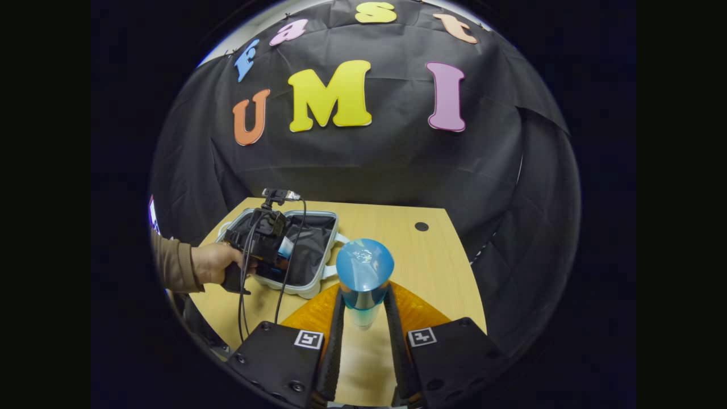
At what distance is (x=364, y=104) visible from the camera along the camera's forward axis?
613 millimetres

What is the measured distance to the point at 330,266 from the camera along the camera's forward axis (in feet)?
1.651

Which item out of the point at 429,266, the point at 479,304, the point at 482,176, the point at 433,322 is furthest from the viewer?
the point at 482,176

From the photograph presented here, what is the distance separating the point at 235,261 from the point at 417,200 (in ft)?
2.561

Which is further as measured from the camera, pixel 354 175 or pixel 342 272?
pixel 354 175

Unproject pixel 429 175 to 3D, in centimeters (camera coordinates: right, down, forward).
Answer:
(30.2, -23.2, 76.3)

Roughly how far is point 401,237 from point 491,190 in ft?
1.852

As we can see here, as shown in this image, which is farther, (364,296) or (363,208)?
(363,208)

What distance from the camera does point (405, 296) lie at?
0.373 feet

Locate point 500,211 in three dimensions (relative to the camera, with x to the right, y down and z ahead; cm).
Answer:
(76.7, -6.6, 82.3)

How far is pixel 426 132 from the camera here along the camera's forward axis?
0.648 m

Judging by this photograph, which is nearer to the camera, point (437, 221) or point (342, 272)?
point (342, 272)

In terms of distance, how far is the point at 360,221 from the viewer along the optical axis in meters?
0.767

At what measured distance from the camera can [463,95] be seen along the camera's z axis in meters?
0.512

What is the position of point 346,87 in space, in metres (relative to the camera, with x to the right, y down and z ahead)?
(-0.062, -0.622, 0.573)

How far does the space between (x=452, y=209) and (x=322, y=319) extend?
3.003ft

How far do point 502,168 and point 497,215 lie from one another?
0.308 metres

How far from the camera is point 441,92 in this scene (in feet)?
1.714

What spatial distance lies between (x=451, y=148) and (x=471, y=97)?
300 mm

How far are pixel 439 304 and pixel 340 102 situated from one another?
0.875m

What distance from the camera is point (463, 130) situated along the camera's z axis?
61.8 centimetres

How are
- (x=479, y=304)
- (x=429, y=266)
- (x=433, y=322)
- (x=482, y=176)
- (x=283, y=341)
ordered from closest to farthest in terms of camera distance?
(x=283, y=341) → (x=433, y=322) → (x=479, y=304) → (x=429, y=266) → (x=482, y=176)

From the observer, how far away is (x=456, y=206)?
84.4 centimetres
